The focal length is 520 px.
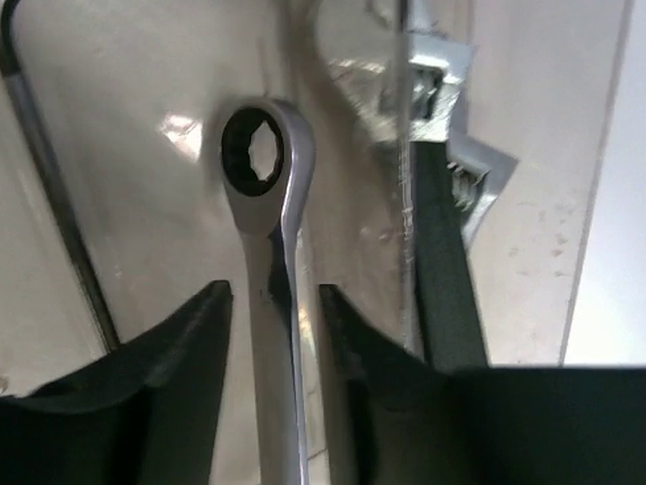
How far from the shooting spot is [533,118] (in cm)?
23.6

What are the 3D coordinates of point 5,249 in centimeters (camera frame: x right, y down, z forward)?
(-9.1, 0.2, 14.3)

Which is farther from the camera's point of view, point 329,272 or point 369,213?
point 329,272

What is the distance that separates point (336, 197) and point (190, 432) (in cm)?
10.4

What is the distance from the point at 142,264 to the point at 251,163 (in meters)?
0.05

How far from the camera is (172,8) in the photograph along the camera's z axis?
0.14m

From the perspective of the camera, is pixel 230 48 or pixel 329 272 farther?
pixel 329 272

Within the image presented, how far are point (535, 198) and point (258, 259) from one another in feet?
0.58

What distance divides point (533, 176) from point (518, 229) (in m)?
0.03

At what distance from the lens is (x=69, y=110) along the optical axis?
0.14 m

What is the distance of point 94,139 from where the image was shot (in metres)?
0.14

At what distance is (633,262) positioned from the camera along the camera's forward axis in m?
0.34

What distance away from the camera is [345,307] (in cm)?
12.1

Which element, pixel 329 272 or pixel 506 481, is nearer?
pixel 506 481

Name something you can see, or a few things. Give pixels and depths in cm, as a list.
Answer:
- silver ratcheting wrench (268, 173): 14.6 cm

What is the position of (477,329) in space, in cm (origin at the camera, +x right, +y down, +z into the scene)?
(5.4, 3.0, 18.3)

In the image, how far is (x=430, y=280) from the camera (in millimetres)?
171

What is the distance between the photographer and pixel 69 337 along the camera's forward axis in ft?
0.54
